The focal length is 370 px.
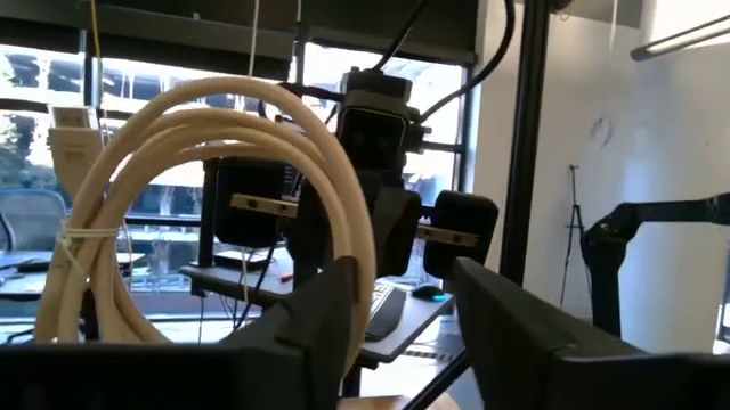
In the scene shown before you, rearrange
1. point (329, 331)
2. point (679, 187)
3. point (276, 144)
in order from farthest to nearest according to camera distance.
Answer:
point (679, 187) > point (276, 144) > point (329, 331)

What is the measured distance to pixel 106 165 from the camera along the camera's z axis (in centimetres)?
12.1

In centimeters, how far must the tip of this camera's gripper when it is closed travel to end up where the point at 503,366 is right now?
4.1

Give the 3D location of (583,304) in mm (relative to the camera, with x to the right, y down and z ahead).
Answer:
(2015, 901, 3438)

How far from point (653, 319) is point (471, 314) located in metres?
3.550

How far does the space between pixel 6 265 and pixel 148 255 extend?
1.341 m

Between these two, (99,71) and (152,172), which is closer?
(152,172)

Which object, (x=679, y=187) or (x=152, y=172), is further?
(x=679, y=187)

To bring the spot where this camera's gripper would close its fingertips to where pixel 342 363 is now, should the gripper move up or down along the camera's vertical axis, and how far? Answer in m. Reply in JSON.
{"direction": "down", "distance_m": 0.018}

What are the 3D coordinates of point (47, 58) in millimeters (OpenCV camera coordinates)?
(-2426, -1135, 2762)

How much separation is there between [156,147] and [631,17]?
12.298ft

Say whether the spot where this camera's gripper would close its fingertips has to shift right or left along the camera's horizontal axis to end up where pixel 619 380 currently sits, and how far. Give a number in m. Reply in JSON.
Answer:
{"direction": "right", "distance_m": 0.021}

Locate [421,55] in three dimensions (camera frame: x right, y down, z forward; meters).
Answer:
(0.485, -1.412, 3.382)

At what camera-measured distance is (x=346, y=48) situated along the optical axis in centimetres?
327.0

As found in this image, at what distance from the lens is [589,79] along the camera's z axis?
9.858 ft

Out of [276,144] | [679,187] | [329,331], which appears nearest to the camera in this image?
[329,331]

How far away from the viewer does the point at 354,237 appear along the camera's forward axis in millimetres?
113

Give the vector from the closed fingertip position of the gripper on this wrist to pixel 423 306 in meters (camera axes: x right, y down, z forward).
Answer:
(0.171, 0.305, 1.106)

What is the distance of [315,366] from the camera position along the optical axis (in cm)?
6.3

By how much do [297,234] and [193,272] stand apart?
1.079 m

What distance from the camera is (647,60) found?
108.10 inches

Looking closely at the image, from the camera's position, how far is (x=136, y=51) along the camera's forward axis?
286.5cm

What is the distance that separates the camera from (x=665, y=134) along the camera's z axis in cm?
270.8

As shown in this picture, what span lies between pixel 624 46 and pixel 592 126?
64.0 cm

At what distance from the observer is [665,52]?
8.315ft

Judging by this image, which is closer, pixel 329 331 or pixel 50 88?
pixel 329 331

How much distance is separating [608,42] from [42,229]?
4.492 metres
